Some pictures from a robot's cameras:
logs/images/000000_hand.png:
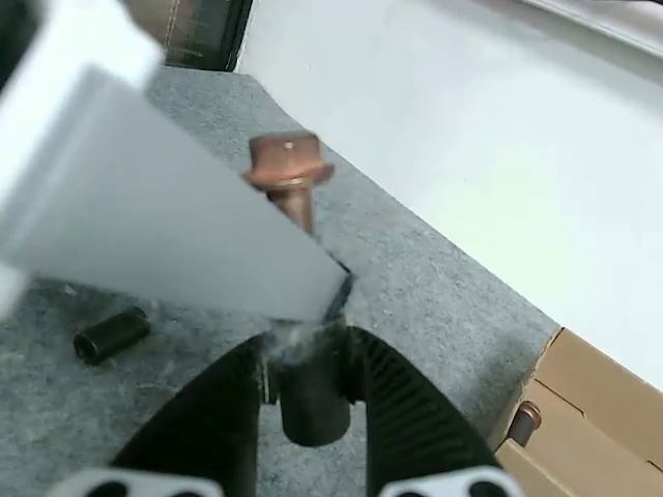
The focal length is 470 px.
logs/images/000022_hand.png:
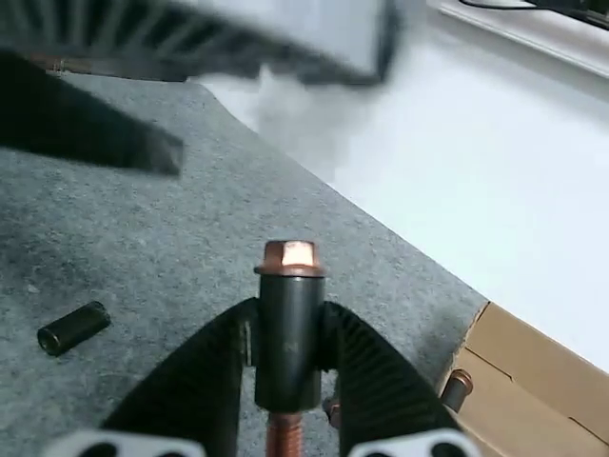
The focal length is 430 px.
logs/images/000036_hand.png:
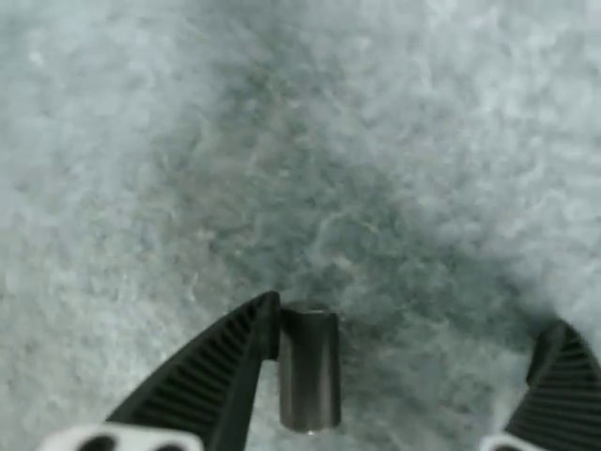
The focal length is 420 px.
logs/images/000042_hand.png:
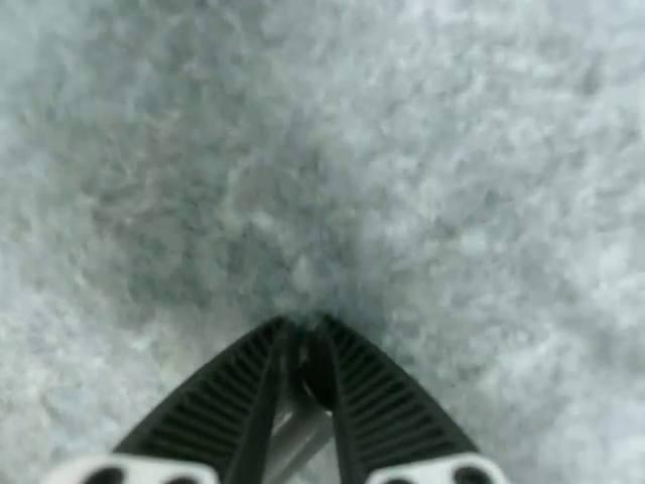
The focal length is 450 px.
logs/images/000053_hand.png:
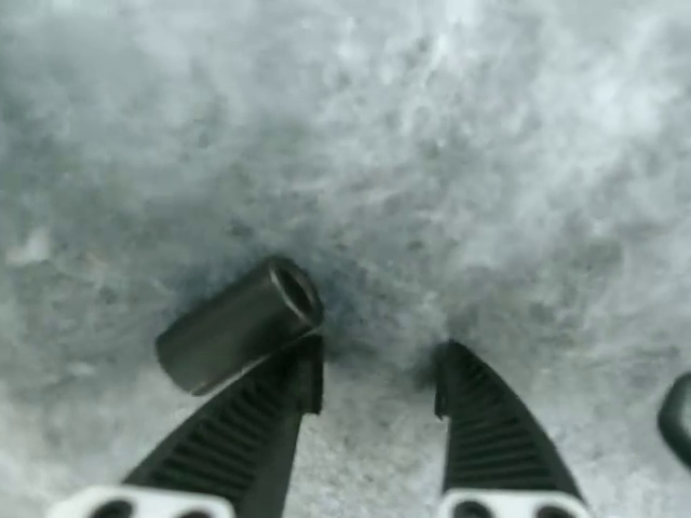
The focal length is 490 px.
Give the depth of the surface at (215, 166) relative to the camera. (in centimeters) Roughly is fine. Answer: 11 cm
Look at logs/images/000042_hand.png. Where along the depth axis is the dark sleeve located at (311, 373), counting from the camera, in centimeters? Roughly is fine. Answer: 12 cm
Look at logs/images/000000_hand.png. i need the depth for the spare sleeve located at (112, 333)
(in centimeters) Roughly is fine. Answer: 25 cm
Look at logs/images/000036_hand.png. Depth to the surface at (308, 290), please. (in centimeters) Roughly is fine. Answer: 13 cm
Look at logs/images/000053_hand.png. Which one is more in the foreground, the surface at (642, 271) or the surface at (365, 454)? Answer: the surface at (642, 271)
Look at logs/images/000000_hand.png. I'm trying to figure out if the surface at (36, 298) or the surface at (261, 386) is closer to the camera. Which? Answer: the surface at (261, 386)
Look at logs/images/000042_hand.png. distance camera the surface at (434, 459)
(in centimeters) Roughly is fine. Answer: 8 cm
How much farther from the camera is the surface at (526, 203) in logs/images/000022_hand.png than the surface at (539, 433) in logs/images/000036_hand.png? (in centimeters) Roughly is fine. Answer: 36 cm
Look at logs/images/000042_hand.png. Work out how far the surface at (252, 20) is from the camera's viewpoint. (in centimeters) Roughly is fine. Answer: 11 cm
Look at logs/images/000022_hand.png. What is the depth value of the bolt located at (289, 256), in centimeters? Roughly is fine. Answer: 12 cm
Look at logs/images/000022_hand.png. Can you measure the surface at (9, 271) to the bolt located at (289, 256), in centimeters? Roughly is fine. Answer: 24 cm
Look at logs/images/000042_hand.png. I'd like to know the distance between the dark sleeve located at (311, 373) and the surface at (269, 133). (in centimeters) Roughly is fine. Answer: 6 cm
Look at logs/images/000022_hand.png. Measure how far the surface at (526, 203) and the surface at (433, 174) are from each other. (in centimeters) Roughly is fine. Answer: 10 cm
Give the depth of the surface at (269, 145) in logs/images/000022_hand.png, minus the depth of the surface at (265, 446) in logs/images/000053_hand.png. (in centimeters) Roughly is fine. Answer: 52 cm
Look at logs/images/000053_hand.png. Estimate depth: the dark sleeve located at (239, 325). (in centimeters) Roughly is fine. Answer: 11 cm
